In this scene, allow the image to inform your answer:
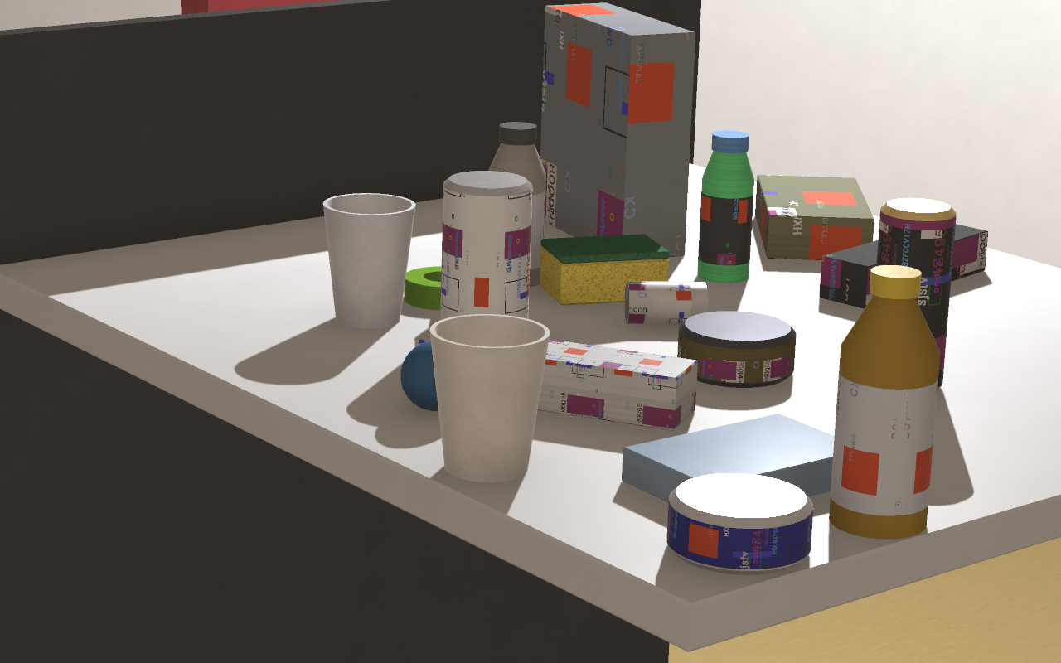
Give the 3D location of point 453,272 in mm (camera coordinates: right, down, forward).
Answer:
(-57, -44, 1862)

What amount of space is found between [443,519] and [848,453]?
261 mm

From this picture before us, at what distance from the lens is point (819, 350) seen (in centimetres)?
189.4

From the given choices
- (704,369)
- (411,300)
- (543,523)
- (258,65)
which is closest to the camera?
(543,523)

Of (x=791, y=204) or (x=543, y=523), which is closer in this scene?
(x=543, y=523)

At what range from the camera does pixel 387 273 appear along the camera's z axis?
1.901 metres

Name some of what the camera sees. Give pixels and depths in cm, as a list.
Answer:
- bottle (726, 210): 205.4 cm

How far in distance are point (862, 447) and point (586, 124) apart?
0.715 m

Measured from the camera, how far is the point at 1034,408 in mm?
1773

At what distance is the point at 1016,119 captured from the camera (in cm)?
474.1

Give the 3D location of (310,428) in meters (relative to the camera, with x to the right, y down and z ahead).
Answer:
(-0.148, 0.065, 1.695)

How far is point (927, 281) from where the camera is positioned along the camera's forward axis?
1.766 m

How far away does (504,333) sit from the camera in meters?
1.626

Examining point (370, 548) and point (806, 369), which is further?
point (370, 548)

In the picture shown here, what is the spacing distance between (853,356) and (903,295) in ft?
0.155

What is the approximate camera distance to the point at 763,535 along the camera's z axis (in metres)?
1.445

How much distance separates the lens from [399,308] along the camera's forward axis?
1.927 metres

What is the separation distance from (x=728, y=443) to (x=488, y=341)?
0.550 ft
